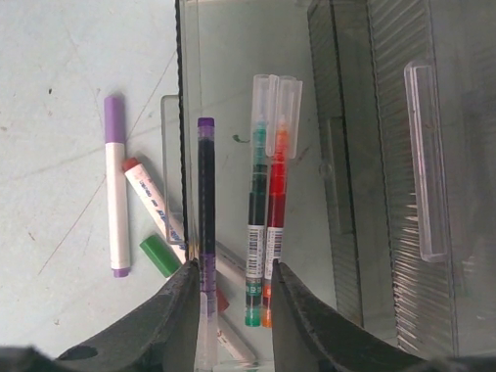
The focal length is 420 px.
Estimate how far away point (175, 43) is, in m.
0.292
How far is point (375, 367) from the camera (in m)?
0.066
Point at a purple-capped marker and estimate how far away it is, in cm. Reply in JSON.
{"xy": [112, 103], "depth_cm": 28.4}
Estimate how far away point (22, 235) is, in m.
0.293
